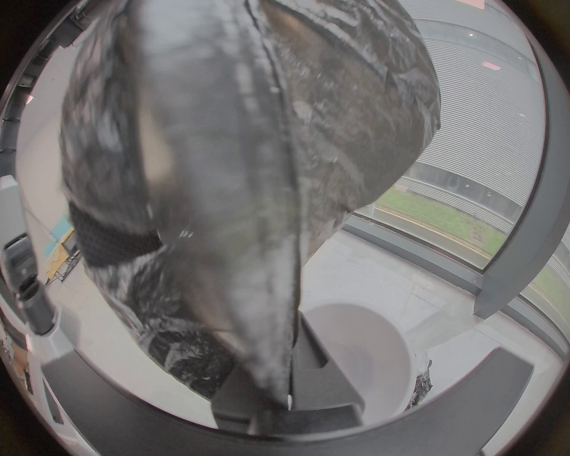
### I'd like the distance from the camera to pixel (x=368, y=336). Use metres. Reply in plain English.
Estimated at 0.224 m.

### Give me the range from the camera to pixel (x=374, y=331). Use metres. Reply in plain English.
I'd estimate 0.211 m.

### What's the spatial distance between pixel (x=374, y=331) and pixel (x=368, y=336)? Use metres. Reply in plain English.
I'd say 0.024 m.

